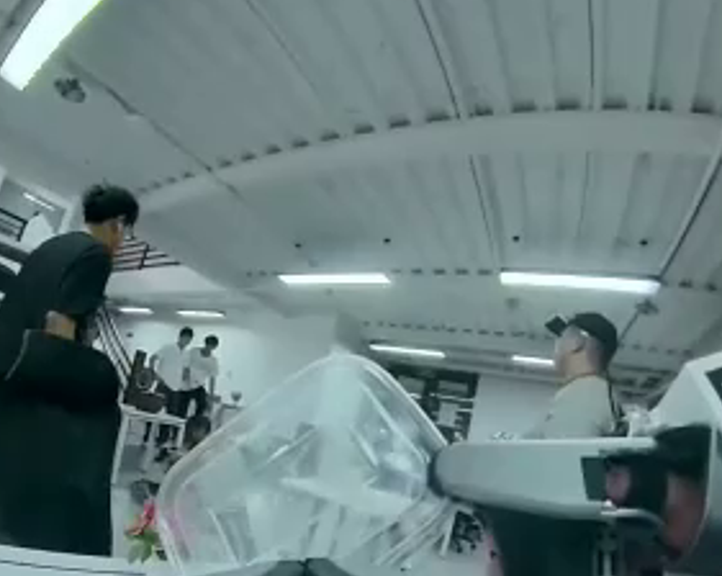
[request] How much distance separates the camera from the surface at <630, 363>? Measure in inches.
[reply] Depth: 179.8 in.
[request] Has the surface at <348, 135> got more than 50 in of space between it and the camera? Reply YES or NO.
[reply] YES
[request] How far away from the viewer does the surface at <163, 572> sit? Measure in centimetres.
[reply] The surface at <163, 572> sits about 36.7 cm away.
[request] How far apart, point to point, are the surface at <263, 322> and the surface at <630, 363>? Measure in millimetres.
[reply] About 4758 mm.
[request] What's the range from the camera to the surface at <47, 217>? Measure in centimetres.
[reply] The surface at <47, 217> sits about 335.6 cm away.
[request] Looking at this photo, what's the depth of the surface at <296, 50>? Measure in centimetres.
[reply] I'd estimate 202.6 cm.
